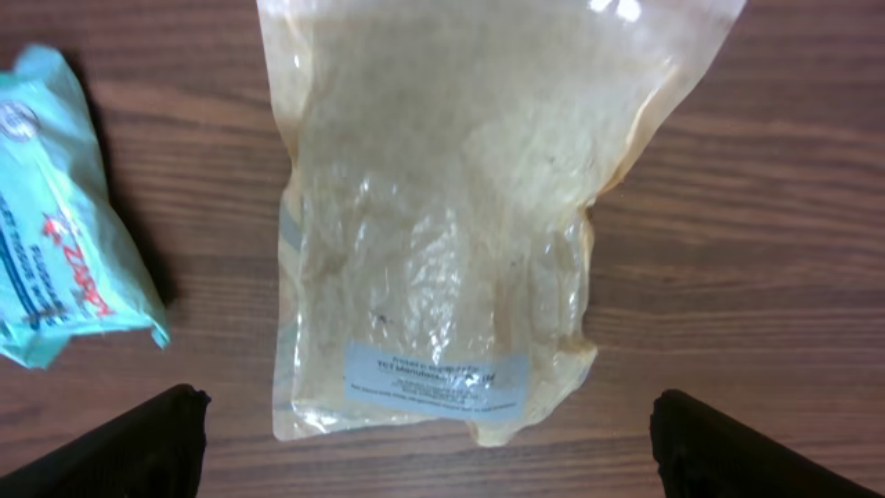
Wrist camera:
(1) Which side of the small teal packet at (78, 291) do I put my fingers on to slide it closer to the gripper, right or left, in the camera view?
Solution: left
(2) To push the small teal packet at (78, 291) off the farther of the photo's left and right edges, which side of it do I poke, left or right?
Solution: left
